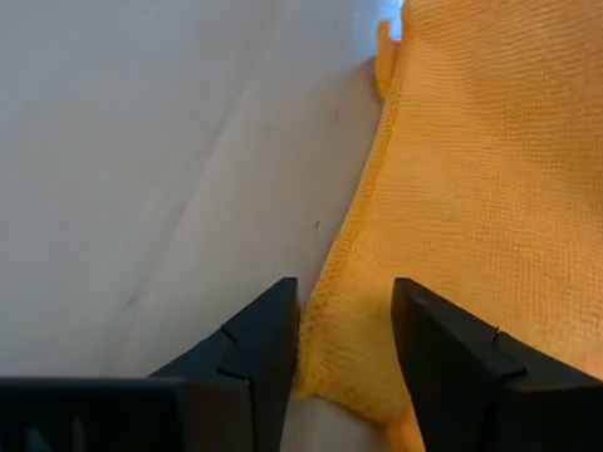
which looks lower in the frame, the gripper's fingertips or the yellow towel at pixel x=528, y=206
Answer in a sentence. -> In the frame, the gripper's fingertips appear lower than the yellow towel at pixel x=528, y=206.
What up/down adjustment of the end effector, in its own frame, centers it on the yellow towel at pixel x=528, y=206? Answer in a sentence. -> In the gripper's own frame, the vertical correction needed to align with the yellow towel at pixel x=528, y=206 is 2.1 centimetres up.
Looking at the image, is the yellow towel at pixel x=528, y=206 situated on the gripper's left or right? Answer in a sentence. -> Relative to the gripper, the yellow towel at pixel x=528, y=206 is on the right.
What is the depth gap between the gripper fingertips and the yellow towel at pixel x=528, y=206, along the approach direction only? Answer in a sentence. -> Moving straight along its axis, the tool tip reaches the level of the yellow towel at pixel x=528, y=206 after 1.8 centimetres.
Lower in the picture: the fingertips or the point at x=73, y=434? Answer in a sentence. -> The point at x=73, y=434 is lower in the picture.
